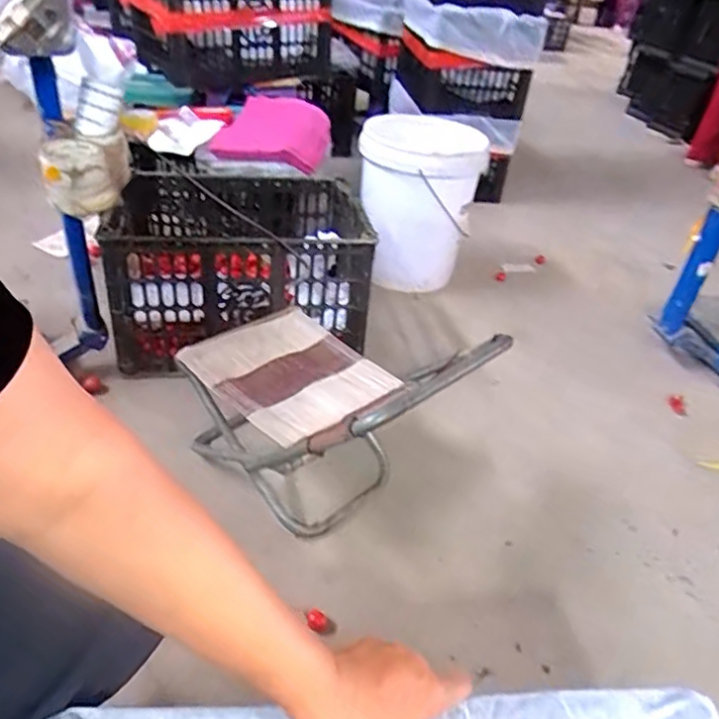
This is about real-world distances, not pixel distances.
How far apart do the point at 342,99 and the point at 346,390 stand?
1.768 meters

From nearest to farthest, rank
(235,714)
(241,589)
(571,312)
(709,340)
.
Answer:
(241,589), (235,714), (709,340), (571,312)

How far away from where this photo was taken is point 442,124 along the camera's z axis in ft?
4.863

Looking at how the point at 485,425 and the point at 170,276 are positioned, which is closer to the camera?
the point at 170,276

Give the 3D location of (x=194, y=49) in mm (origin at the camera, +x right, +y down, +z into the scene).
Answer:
(-437, -823, 1564)

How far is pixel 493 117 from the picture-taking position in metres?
1.854

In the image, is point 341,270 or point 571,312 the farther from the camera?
point 571,312

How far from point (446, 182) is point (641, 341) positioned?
0.583 meters

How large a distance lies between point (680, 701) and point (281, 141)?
4.765 feet

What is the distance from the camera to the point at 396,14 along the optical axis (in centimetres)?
201.1

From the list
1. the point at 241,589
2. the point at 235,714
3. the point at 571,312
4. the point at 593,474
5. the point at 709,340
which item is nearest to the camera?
the point at 241,589

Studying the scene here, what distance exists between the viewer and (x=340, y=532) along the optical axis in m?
0.888

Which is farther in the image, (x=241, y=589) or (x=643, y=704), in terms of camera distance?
(x=643, y=704)

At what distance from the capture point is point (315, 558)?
88.3 centimetres

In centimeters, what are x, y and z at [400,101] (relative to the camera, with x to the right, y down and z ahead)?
(14.3, -89.9, 205.6)

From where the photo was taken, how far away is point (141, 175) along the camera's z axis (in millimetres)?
1277

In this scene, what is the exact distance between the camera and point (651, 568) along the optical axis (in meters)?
0.891

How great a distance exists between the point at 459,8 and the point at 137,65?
1.156 metres

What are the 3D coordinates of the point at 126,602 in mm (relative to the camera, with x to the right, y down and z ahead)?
(-133, 139, 338)

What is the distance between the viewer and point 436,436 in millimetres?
1077

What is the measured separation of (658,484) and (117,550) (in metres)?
0.985

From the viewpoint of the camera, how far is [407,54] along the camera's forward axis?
1.960m

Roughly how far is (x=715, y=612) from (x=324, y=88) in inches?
83.43
